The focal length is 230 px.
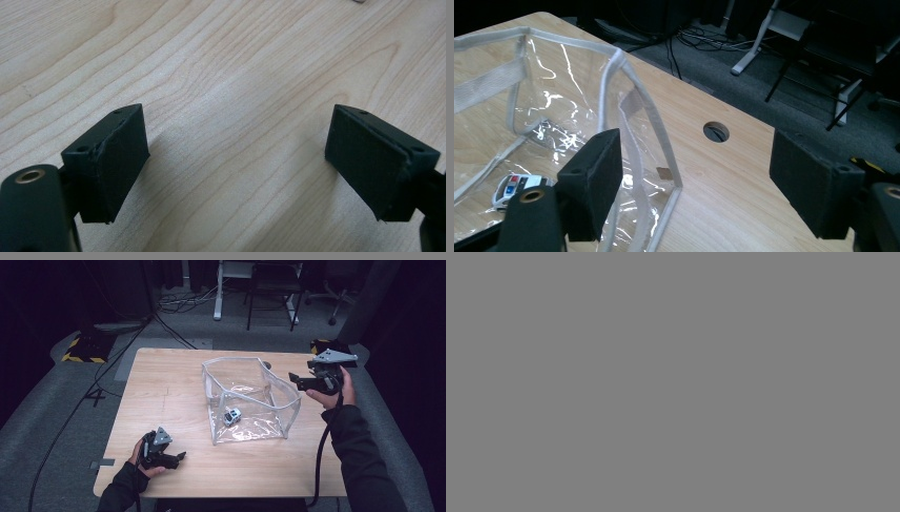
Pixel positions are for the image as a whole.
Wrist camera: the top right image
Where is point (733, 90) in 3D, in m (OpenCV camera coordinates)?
(0.372, -0.226, 1.477)

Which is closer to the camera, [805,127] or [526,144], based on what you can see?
[526,144]

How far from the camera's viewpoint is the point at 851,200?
64 millimetres

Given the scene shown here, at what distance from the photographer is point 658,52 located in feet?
5.285

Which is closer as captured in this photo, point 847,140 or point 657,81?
point 657,81

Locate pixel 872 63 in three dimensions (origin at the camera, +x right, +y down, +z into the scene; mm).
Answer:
(1037, -331, 1204)

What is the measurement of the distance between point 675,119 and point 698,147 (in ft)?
0.228

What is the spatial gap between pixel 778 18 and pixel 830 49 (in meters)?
0.484

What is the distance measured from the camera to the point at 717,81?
1.513 m

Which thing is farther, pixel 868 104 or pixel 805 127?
pixel 868 104

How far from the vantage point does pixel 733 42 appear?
1849 mm

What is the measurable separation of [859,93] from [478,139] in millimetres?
1594

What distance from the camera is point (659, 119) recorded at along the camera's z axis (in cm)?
22.7

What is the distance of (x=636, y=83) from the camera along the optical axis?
19.8cm

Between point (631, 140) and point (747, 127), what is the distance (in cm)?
30.0

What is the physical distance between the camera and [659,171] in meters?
0.296

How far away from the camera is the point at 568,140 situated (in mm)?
346
